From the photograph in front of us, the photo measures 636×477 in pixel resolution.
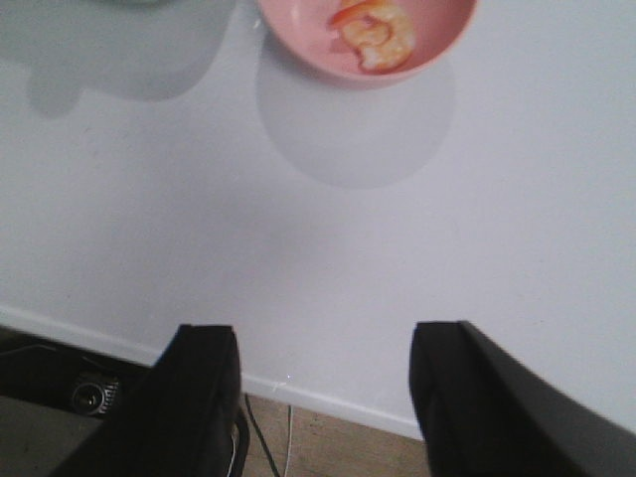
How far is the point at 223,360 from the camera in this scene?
3.77 inches

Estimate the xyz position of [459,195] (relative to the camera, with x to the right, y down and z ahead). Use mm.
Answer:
(97, -21, 330)

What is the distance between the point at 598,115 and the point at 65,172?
0.362 m

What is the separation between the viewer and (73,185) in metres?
0.298

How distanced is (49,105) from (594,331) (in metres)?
0.378

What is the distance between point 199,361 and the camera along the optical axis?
95 mm

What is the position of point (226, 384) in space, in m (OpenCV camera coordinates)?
(-0.017, 0.031, 0.095)

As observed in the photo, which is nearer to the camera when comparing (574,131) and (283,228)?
(283,228)

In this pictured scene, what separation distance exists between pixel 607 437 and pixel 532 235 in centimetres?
28.2

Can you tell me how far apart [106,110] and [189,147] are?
55 millimetres

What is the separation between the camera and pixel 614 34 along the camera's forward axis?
0.366m

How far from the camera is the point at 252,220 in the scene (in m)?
0.310

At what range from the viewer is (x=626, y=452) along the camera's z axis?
68 millimetres

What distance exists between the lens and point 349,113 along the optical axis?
32.9 cm

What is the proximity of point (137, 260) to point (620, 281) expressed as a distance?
318mm

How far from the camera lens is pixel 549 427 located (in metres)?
0.074

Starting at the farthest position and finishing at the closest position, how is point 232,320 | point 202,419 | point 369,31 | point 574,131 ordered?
point 574,131, point 369,31, point 232,320, point 202,419

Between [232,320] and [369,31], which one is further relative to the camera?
[369,31]

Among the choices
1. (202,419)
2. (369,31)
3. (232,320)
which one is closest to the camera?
(202,419)

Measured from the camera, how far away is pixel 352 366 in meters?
0.304

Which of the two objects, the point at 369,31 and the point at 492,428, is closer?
the point at 492,428

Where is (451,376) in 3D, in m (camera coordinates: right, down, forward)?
(0.026, 0.029, 0.095)

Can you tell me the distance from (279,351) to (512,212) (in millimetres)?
181
